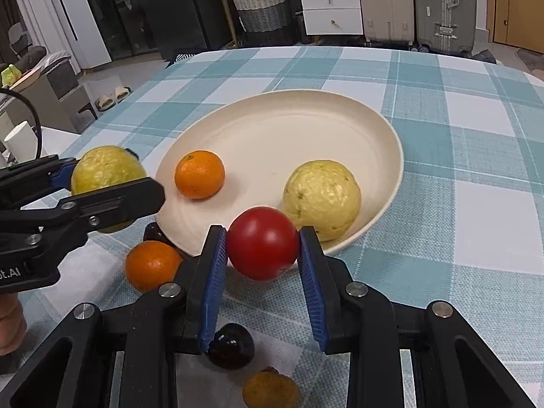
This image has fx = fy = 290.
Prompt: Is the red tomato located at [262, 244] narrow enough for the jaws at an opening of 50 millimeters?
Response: Yep

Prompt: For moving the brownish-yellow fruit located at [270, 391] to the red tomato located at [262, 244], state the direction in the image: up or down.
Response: Up

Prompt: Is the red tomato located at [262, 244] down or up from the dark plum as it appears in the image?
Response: Up

